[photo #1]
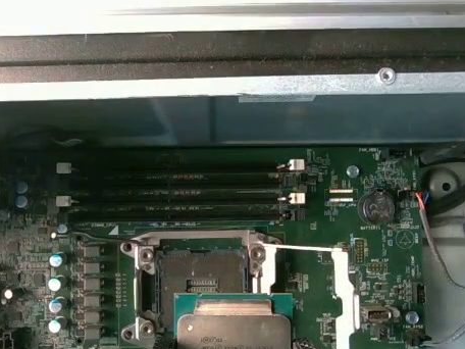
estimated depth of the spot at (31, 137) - 22.6 centimetres
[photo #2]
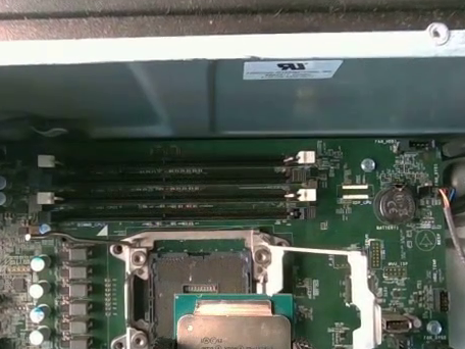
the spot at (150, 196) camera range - 23.1 centimetres
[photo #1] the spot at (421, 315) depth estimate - 26.0 centimetres
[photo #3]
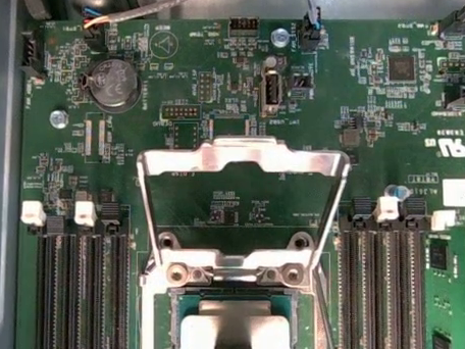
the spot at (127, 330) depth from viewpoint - 16.0 centimetres
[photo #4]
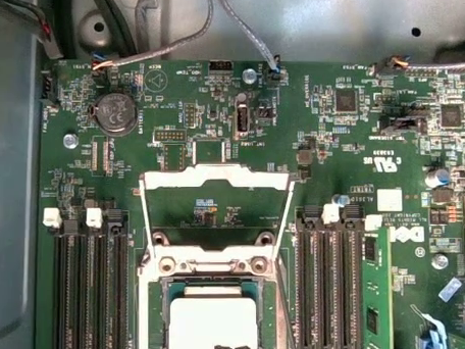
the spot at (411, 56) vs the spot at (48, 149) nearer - the spot at (48, 149)
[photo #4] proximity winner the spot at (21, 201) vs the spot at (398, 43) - the spot at (21, 201)
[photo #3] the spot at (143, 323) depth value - 16.0 centimetres
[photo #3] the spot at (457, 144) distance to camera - 17.6 centimetres
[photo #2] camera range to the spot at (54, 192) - 21.9 centimetres
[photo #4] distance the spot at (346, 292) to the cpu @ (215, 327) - 6.9 centimetres
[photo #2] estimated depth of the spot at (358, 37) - 9.0 centimetres
